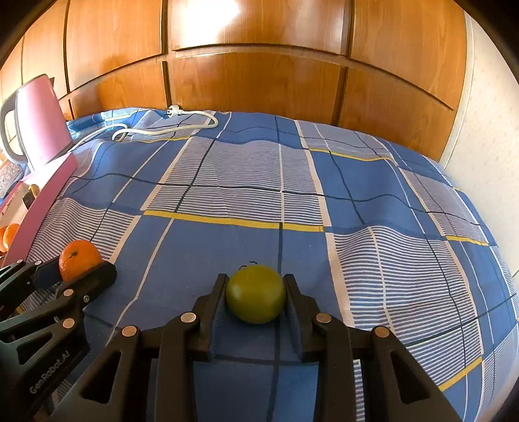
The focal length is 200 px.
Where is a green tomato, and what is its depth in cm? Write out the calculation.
Position in the image: (255, 292)
Edge pixels: (225, 294), (285, 294)
Apparent span = 285 - 225 = 60 px
Real span ≈ 3.2 cm
Distance from the camera = focal length · real span / apparent span = 200 · 3.2 / 60 = 10.7 cm
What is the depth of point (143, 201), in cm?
18.0
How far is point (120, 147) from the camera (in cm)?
24.2
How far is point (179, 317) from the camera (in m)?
0.08
